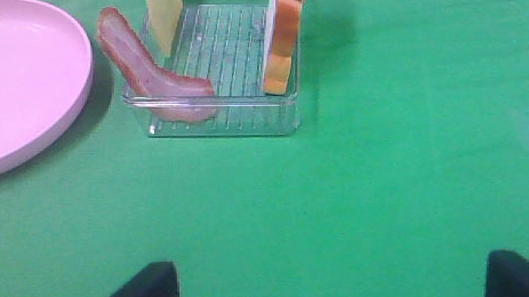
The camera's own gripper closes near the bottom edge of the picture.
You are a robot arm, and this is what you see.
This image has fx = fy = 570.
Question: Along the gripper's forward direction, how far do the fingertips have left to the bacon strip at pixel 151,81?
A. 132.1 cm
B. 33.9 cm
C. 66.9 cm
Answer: B

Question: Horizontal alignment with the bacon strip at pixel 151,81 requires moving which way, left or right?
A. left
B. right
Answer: A

